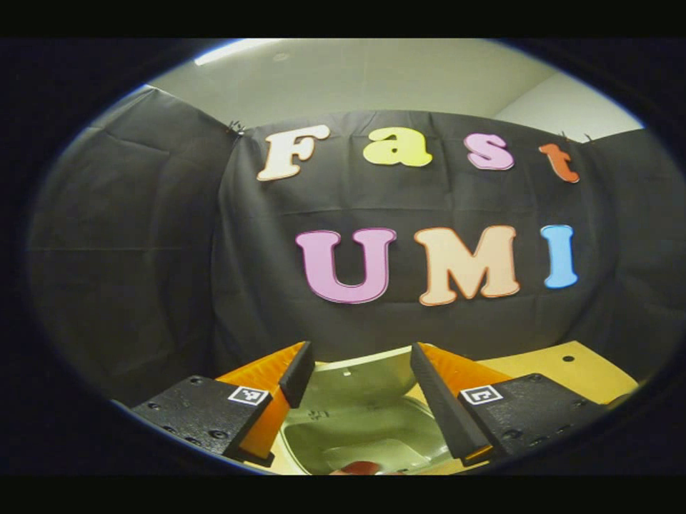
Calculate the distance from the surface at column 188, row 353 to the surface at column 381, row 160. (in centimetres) It's about 105.2 cm.
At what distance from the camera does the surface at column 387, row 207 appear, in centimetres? Its depth is about 70.3 cm.
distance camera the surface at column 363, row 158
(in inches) Depth: 28.7 in.
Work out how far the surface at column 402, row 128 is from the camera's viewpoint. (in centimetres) The surface at column 402, row 128 sits about 72.0 cm away.
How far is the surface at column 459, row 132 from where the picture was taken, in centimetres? Depth: 67.0 cm.
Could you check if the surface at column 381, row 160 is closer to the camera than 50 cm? no
